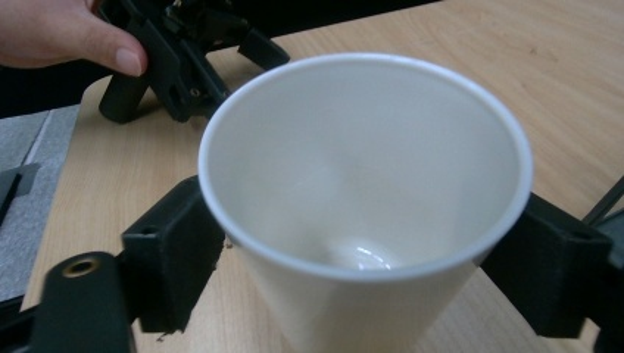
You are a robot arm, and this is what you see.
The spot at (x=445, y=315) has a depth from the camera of 14cm.
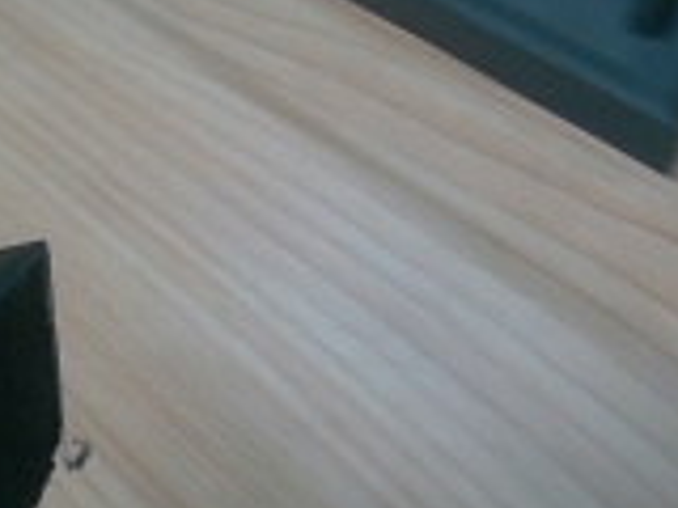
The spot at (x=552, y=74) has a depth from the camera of 19cm.
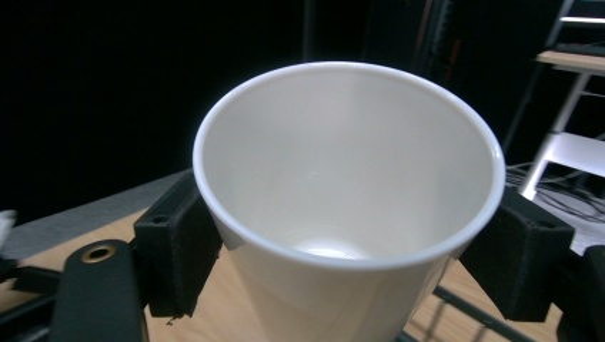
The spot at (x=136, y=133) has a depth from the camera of 93cm.
